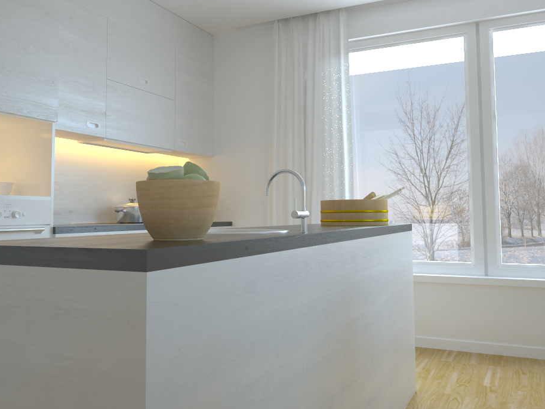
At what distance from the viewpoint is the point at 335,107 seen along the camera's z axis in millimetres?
4327

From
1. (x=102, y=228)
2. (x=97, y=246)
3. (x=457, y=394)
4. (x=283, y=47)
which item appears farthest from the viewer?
(x=283, y=47)

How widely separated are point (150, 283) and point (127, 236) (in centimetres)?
65

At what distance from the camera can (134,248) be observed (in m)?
0.96

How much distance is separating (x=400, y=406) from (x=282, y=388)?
1510mm

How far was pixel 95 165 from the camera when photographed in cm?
408

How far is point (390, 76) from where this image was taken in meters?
4.29

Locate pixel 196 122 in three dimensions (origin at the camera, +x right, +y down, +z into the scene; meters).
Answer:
(-0.67, -0.73, 4.66)

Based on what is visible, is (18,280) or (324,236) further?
(324,236)

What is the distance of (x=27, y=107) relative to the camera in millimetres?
2823

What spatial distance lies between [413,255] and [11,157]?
2958 mm

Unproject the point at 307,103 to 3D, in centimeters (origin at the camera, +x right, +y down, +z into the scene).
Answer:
(29, -85, 440)

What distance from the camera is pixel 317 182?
171 inches

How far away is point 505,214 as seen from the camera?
3913 mm

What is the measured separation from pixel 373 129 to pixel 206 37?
1783 millimetres

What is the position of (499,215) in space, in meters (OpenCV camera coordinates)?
(1.68, 0.08, 3.93)

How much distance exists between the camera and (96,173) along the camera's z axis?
4.09 m

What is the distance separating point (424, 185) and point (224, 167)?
1.78 meters

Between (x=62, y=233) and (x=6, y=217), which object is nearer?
(x=6, y=217)

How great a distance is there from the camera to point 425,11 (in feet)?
13.4

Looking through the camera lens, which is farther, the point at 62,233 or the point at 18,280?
the point at 62,233

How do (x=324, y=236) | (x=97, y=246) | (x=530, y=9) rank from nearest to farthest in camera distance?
1. (x=97, y=246)
2. (x=324, y=236)
3. (x=530, y=9)

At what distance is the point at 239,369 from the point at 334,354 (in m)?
0.67
